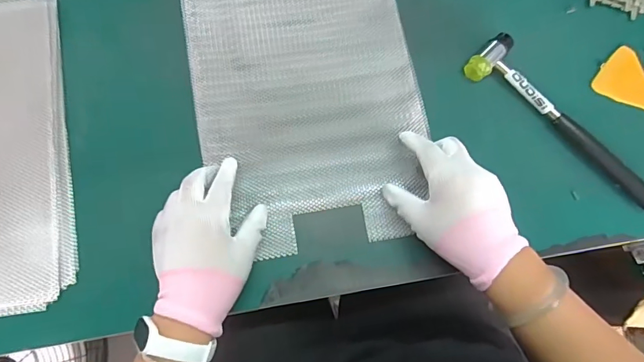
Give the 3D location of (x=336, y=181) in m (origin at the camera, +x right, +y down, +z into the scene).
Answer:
(0.015, 0.000, 0.478)

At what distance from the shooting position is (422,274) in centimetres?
45.2

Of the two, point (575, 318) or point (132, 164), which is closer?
point (575, 318)

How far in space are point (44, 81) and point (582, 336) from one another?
1.930 feet

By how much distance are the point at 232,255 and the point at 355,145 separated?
182 millimetres

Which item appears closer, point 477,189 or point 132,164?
point 477,189

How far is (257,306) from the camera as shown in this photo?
0.44 meters

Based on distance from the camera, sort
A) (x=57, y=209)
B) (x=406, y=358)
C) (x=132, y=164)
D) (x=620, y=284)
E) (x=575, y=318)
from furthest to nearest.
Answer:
1. (x=620, y=284)
2. (x=132, y=164)
3. (x=57, y=209)
4. (x=575, y=318)
5. (x=406, y=358)

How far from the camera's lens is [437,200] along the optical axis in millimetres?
418

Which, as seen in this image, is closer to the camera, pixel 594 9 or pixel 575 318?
pixel 575 318

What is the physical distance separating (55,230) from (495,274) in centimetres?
42.9

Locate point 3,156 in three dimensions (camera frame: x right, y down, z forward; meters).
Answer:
(-0.336, -0.026, 0.441)

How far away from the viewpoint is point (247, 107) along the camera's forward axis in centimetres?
48.4

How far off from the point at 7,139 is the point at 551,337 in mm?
562

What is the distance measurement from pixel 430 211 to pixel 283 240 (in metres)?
0.15

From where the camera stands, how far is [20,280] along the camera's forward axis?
0.43m

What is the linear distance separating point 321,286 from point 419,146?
17.5 centimetres

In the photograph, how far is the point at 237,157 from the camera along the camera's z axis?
0.47 metres

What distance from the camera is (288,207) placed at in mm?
467

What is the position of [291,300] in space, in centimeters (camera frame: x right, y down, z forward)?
(-3.2, 12.2, 44.9)

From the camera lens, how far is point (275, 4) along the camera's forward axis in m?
0.50

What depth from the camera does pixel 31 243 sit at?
433 millimetres

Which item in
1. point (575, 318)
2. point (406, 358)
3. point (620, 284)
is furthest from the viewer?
point (620, 284)
